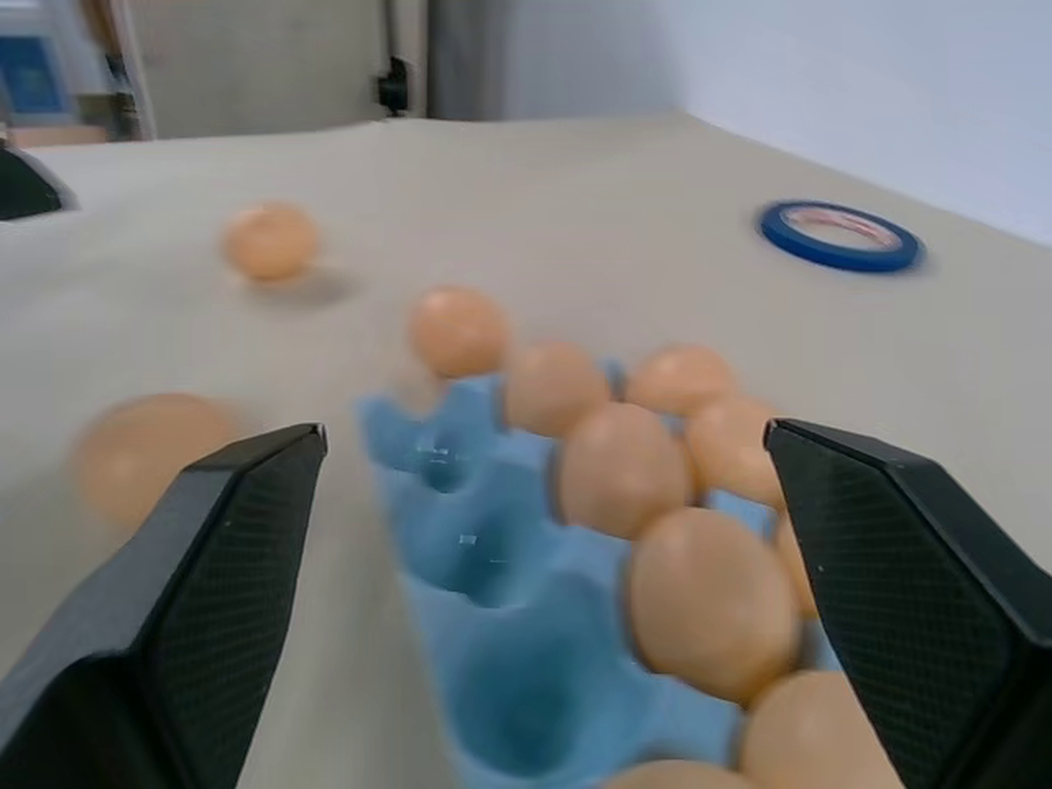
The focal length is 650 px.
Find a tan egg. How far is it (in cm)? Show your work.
Location: (714, 615)
Edge pixels: (628, 605), (796, 605)
Size in the image = 796 − 628 = 168 px
Physical size ≈ 3.9 cm
Depth = focal length × physical size / size in the image = 650 × 3.9 / 168 = 15.1 cm
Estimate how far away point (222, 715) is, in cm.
6.6
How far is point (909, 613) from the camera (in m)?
0.068
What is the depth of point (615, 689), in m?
0.149
